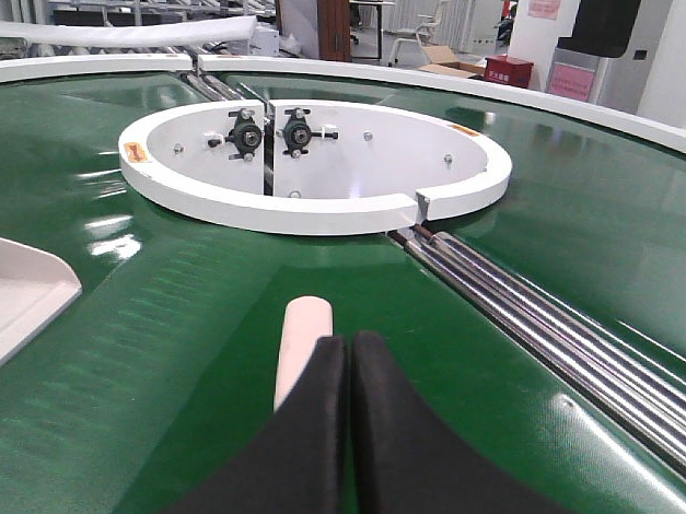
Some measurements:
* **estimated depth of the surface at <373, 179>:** 46.7 inches.
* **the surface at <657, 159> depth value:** 44.9 inches.
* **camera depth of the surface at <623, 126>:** 52.5 inches.
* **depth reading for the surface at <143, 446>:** 15.0 inches.
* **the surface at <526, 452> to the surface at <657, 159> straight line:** 38.4 inches.
